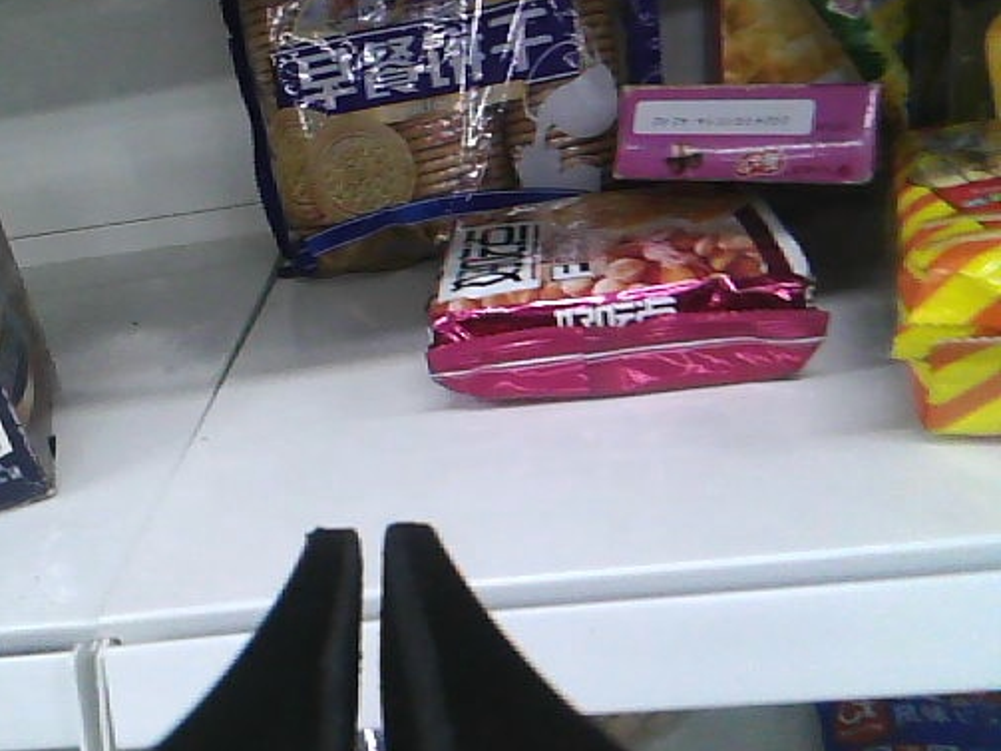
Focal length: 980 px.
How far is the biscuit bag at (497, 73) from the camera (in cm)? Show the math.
Actual size ~ 19.7 cm
Edge pixels: (243, 91), (658, 63)
Size in the image = sqrt((658 - 243)**2 + (91 - 63)**2) = 416 px
Depth = focal length * actual size / size in the image = 980 * 19.7 / 416 = 46.4 cm
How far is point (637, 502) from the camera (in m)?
0.272
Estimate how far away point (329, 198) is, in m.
0.471
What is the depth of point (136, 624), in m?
0.273
